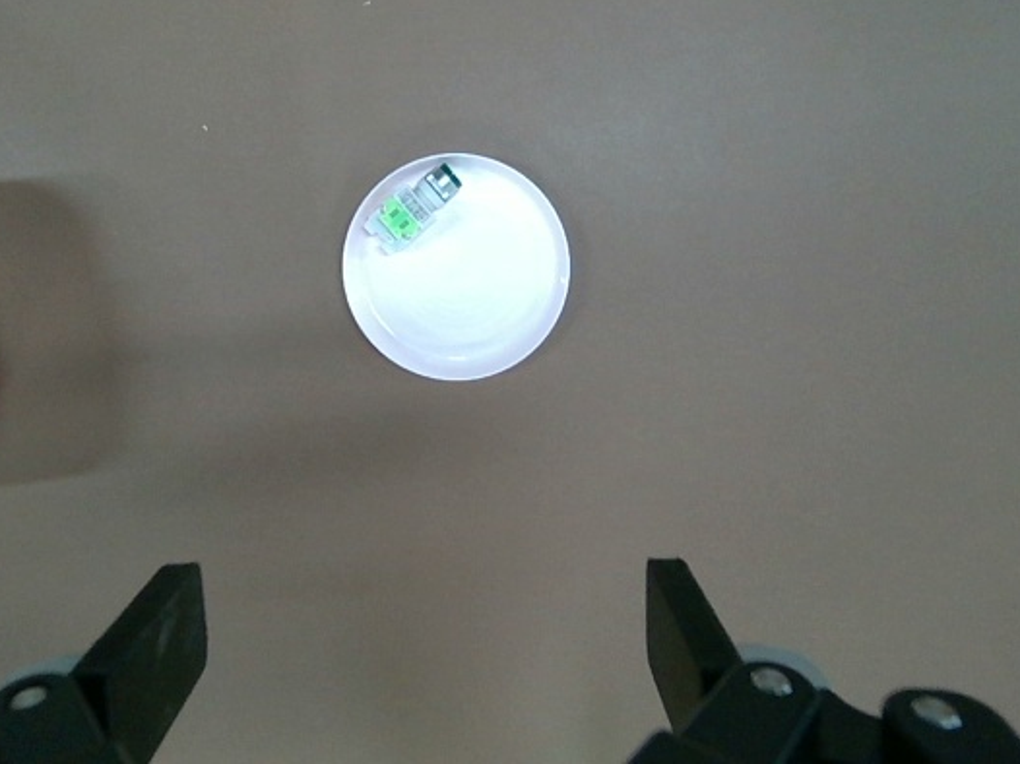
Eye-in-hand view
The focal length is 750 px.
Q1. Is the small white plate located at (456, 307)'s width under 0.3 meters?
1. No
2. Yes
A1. 2.

